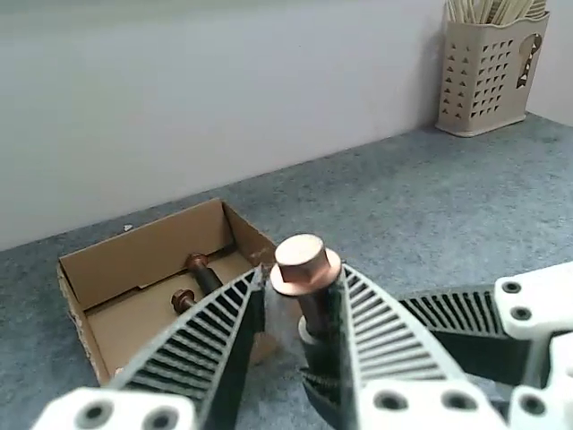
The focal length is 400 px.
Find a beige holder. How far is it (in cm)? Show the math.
Pixel: (489, 76)
Edges: (485, 130), (497, 25)
Size in pixels = √((497 − 485)² + (130 − 25)²) = 106 px
Real size ≈ 15.3 cm
Depth = focal length × real size / size in pixels = 400 × 15.3 / 106 = 57.7 cm
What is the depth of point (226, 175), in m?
0.535
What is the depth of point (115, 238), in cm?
35.1
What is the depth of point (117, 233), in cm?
45.7
